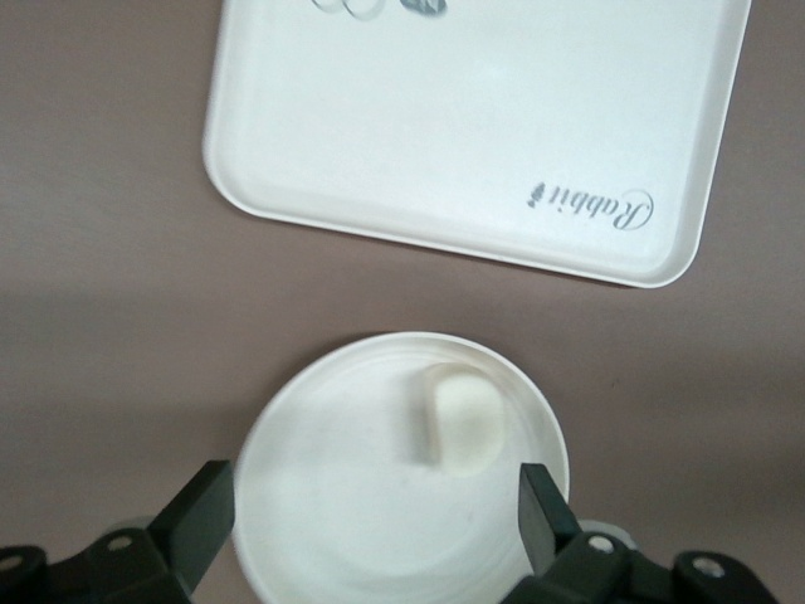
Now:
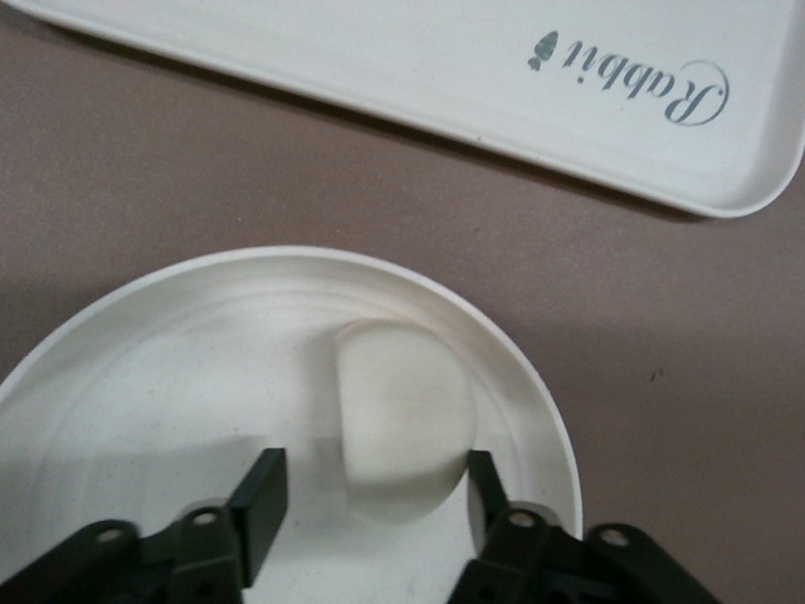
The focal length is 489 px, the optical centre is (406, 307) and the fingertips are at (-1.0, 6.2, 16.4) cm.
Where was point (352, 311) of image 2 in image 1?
[432, 359]
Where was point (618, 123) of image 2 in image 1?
[583, 234]
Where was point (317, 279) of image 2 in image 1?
[412, 345]
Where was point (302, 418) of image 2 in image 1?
[404, 421]
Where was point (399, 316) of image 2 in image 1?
[459, 361]
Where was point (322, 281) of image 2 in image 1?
[415, 345]
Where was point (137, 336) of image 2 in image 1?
[315, 382]
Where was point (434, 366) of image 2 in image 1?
[483, 391]
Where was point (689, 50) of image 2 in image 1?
[627, 184]
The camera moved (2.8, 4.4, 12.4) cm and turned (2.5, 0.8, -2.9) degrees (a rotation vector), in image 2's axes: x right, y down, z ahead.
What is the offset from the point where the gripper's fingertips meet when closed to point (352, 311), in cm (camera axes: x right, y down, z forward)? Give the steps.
In image 1: (432, 359)
Lens distortion: small
Without the rotation = (432, 359) rotated by (-2.5, -0.8, 2.9) degrees = (422, 382)
Parallax in y = 382 - 311 = 71 px
Pixels from centre = 382 - 307 = 75 px
Depth = (focal length * move down - pixels from centre * move ahead) / parallax = (489 * 4.4 - 75 * 12.4) / 71 = (2151.6 - 930) / 71 = 1221.6 / 71 = 17.2 cm
Right of the camera = (x - centre x) * depth / focal length = (352 - 406) * 17.2 / 489 = -1.9 cm
Down from the camera = (y - centre y) * depth / focal length = (311 - 307) * 17.2 / 489 = 0.1 cm
Offset = (right, down, depth) - fingertips = (-1.9, 0.1, 17.2) - (-1.0, 6.2, 16.4) = (-0.9, -6.1, 0.8) cm
Between the fingers? no
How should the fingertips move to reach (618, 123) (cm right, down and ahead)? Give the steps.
In image 1: (583, 234)
Lens distortion: small
Without the rotation = (583, 234) rotated by (-2.5, -0.8, 2.9) degrees = (577, 265)
Parallax in y = 265 - 123 = 142 px
Pixels from centre = 265 - 307 = -42 px
Depth = (focal length * move down - pixels from centre * move ahead) / parallax = (489 * 4.4 - (-42) * 12.4) / 142 = (2151.6 - (-520.8)) / 142 = 2672.4 / 142 = 18.8 cm
Right of the camera = (x - centre x) * depth / focal length = (618 - 406) * 18.8 / 489 = 8.2 cm
Down from the camera = (y - centre y) * depth / focal length = (123 - 307) * 18.8 / 489 = -7.1 cm
Offset = (right, down, depth) - fingertips = (8.2, -7.1, 18.8) - (-1.0, 6.2, 16.4) = (9.2, -13.3, 2.4) cm
Between the fingers? no
